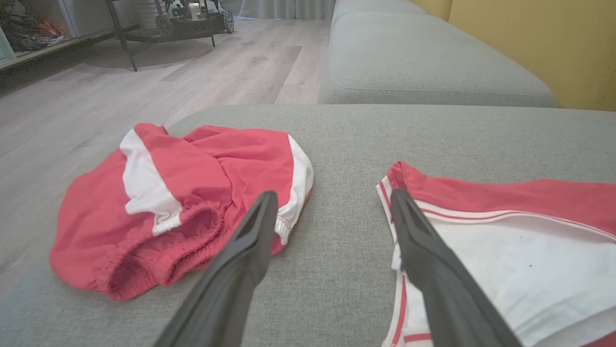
Q1. How far into the scene is the garment seen at (543,201), counting from the camera?
A1. 0.23 m, roughly.

Q2. How far does the camera sit from the point at (125,126)?
A2. Roughly 1.20 m.

Q3. distance from camera to the point at (256,71)?
A3. 1.71 m.

